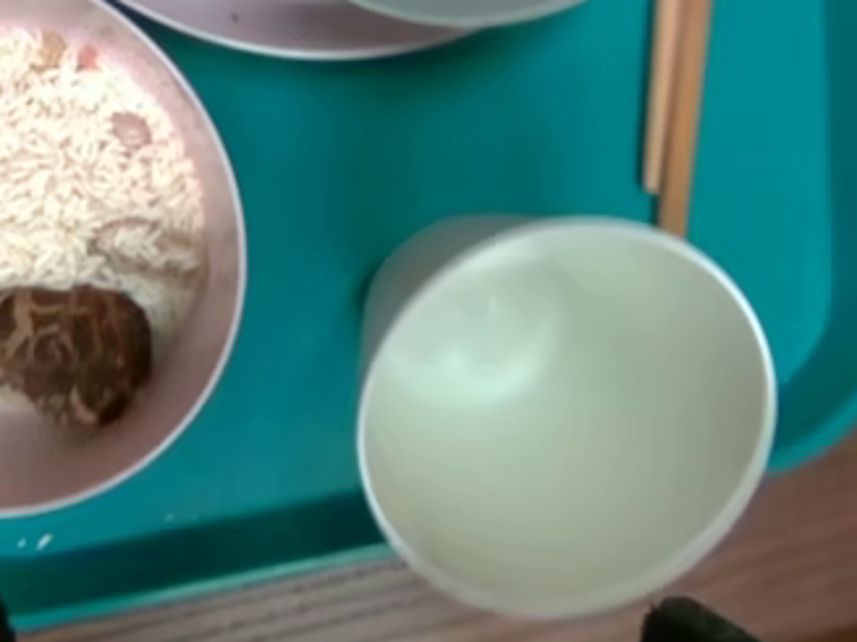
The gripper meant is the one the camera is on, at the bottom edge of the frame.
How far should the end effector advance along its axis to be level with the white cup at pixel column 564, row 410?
10.2 cm
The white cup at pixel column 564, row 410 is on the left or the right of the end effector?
right
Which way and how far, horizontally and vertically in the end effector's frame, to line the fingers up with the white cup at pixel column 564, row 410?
right: 5.6 cm / down: 3.2 cm
